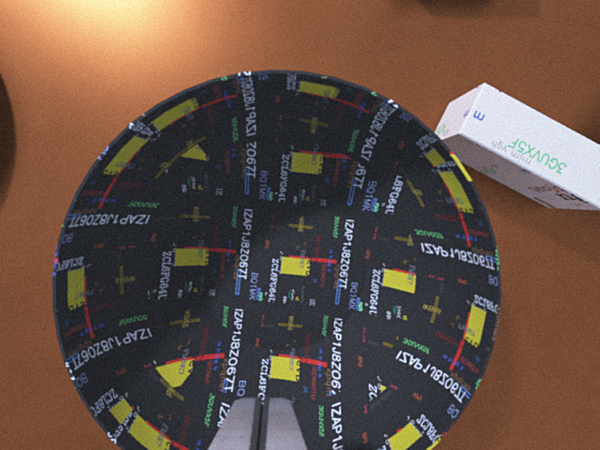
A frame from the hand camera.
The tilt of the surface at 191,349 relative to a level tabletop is 43 deg.
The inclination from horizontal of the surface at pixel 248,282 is 0 deg.
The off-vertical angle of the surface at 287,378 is 51 deg.
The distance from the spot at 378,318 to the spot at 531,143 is 5 inches.
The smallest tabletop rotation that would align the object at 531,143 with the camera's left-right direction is 27 deg.
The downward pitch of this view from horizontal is 85 deg.
